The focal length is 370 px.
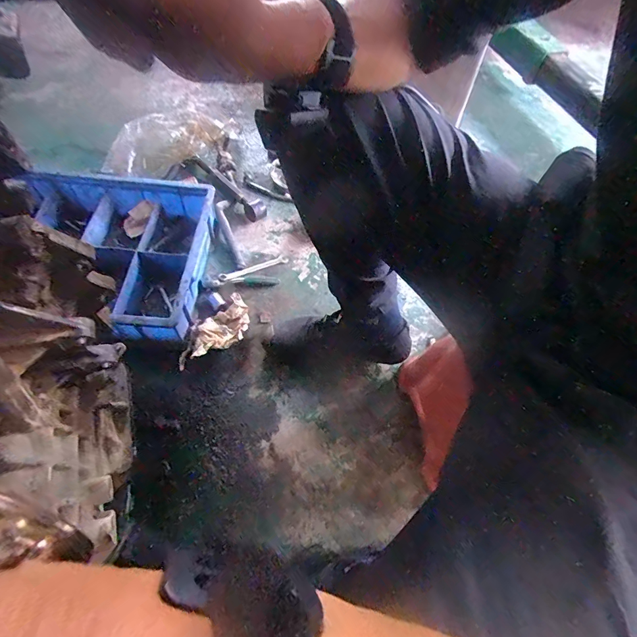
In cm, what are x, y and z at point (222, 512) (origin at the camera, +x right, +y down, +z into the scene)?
(-13.7, 27.6, 52.7)

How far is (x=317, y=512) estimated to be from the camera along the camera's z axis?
21.61 inches

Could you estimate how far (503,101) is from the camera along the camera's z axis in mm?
1138

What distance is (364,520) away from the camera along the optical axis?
542mm

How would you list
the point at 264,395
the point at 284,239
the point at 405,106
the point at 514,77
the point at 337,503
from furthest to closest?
1. the point at 514,77
2. the point at 284,239
3. the point at 264,395
4. the point at 337,503
5. the point at 405,106

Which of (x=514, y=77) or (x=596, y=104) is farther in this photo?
(x=514, y=77)

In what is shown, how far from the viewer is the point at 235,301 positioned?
2.258 ft

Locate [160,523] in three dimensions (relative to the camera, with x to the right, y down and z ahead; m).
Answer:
(-0.210, 0.273, 0.493)

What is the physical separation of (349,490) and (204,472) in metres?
0.22

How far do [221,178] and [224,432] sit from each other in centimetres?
56.4

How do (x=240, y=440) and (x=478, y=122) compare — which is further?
(x=478, y=122)

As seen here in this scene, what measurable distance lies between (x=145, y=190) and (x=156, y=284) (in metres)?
0.21

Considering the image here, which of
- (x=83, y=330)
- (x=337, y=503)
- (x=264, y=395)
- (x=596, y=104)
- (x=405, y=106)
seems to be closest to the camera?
(x=83, y=330)

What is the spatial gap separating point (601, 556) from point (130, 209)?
81.2 cm

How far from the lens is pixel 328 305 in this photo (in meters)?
0.71

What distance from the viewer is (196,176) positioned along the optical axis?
808 mm

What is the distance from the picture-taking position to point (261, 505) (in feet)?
1.79

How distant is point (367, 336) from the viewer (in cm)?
56.6

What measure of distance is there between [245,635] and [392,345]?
1.398 ft

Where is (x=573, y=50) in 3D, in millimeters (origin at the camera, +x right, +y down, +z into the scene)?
(714, -749, 1038)

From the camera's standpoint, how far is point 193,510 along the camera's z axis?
1.698 ft

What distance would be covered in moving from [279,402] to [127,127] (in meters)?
0.69

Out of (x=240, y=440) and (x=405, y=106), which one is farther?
(x=240, y=440)
